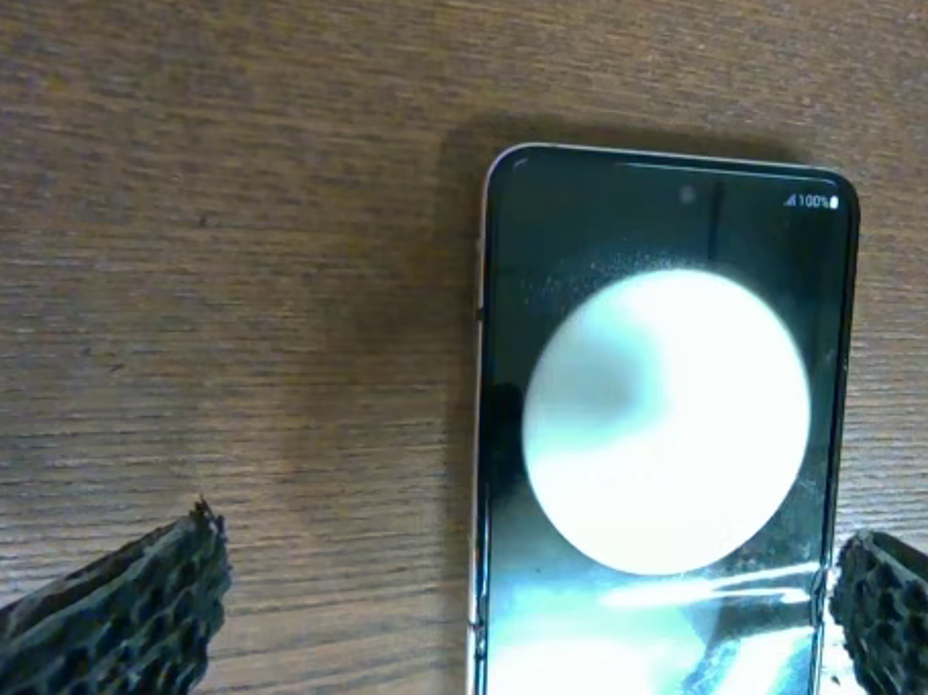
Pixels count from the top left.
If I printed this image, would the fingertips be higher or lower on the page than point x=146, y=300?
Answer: Lower.
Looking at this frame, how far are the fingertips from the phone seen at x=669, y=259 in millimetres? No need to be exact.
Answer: 56 mm.
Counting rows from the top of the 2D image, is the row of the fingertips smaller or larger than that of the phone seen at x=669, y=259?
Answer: Larger.
